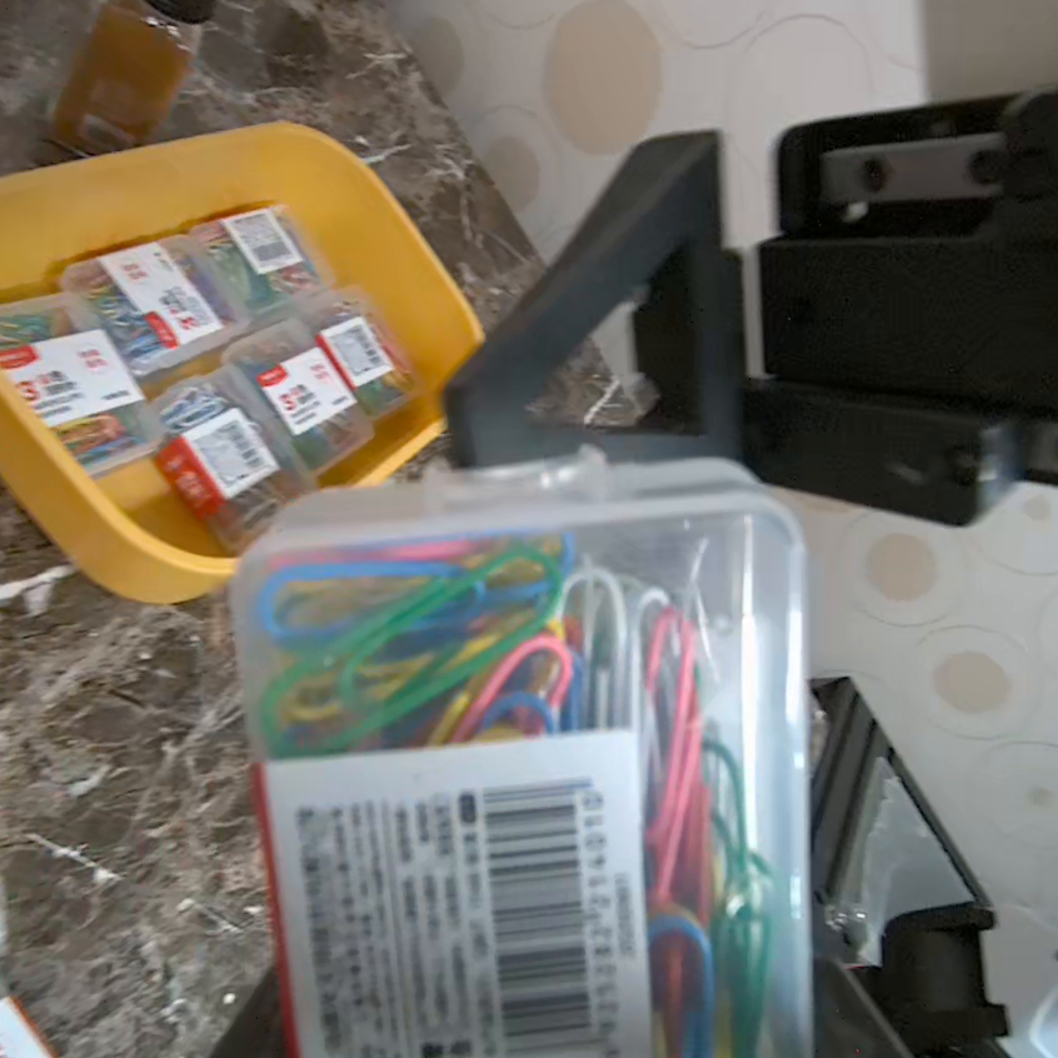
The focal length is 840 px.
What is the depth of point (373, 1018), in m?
0.072
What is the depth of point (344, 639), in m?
0.069
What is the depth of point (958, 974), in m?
0.432
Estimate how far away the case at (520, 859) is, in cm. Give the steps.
Actual span ≈ 4.5 cm
Opposite edges: (273, 890), (805, 825)
Span in pixels = √((805 - 273)² + (890 - 825)²) = 536 px
Distance from the camera = focal length · actual span / span in pixels = 840 · 4.5 / 536 = 7.1 cm
